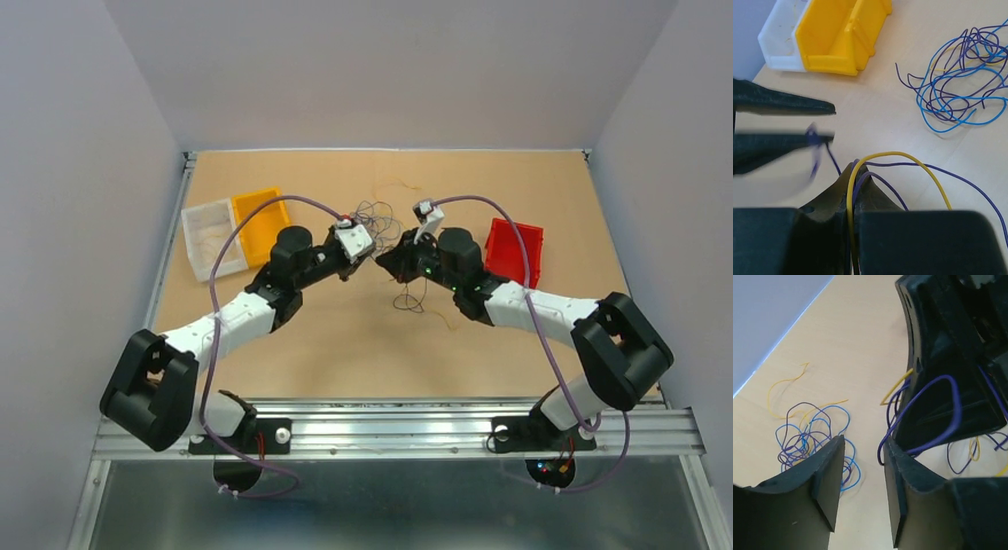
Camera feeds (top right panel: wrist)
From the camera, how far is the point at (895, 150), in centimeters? About 30.3 centimeters.
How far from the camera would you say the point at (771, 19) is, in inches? About 17.7 inches.
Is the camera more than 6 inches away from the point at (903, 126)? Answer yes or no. Yes.
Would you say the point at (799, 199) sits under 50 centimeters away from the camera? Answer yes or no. Yes.
